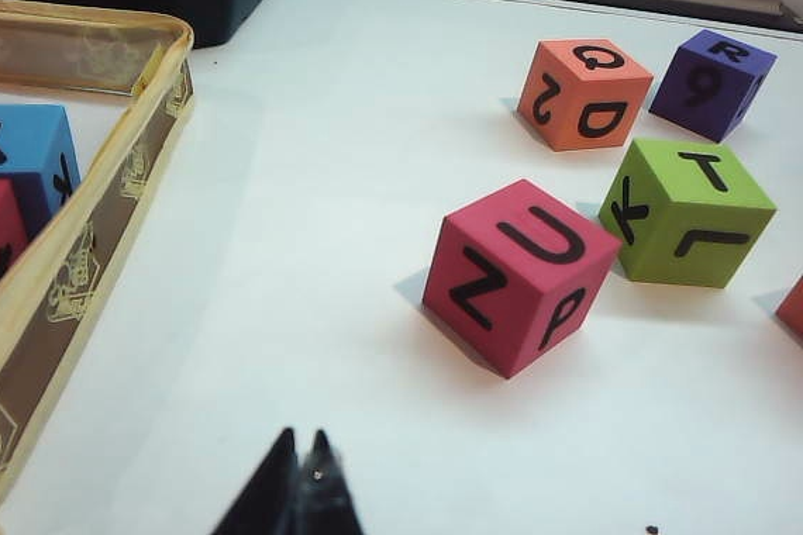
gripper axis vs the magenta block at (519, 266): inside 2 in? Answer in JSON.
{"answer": false}
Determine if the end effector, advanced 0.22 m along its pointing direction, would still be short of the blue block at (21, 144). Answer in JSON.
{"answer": false}
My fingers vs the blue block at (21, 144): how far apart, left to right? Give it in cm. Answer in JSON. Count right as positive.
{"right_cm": -12.7}
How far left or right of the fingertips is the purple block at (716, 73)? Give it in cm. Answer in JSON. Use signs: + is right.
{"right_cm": 23.1}
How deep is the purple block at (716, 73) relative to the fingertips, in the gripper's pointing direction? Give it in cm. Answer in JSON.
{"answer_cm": 33.6}
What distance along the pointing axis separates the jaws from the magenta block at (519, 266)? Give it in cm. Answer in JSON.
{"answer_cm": 12.7}
